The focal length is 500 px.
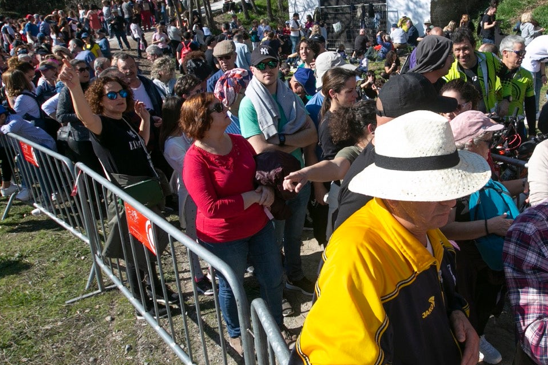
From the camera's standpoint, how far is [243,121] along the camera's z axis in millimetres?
4351

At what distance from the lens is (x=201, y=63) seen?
9.82 metres

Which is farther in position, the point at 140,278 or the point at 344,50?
the point at 344,50

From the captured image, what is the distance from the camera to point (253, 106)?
170 inches

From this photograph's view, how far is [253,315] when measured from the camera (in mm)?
2095

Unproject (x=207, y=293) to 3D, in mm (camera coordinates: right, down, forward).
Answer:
(-579, 1012, 4828)

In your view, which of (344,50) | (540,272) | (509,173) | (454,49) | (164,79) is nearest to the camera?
(540,272)

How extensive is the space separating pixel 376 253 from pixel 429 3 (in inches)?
810

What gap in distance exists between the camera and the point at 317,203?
4645mm

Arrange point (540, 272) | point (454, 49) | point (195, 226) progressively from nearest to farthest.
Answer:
point (540, 272)
point (195, 226)
point (454, 49)

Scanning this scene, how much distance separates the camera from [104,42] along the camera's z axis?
2137 cm

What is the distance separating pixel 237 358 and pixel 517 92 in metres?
4.52

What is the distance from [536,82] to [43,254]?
314 inches

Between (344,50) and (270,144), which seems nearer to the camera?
(270,144)

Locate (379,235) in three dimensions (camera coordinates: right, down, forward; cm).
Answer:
(35, 17, 162)

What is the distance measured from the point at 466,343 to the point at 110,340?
319 centimetres

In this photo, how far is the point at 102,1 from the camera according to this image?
25.5 meters

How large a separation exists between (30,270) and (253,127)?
9.52 feet

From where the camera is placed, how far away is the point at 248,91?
4.40 metres

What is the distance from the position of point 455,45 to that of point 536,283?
13.4ft

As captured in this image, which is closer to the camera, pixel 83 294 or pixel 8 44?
pixel 83 294

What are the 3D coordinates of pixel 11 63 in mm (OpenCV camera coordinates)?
(-3662, -1711, 7759)

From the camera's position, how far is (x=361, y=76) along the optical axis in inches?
436
